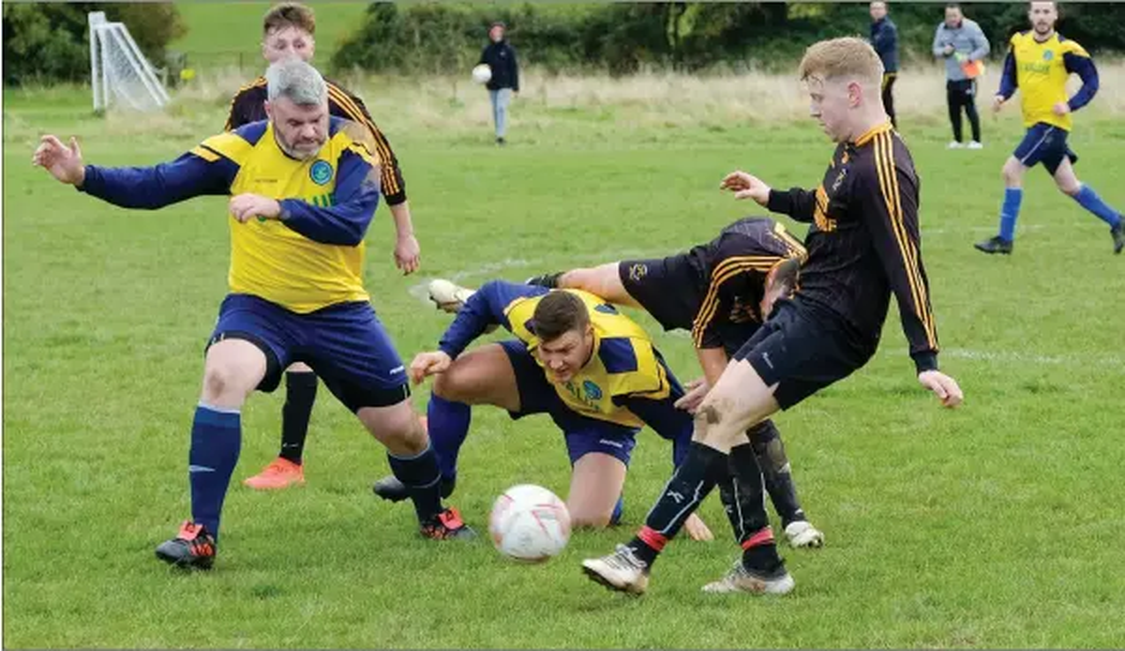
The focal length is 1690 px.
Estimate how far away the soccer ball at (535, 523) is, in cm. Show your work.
Edges: (488, 523), (571, 523)
True size ≈ 30.3 cm
Apparent size = 571 − 488 = 83 px
Depth = focal length × true size / apparent size = 1690 × 30.3 / 83 = 617.0 cm
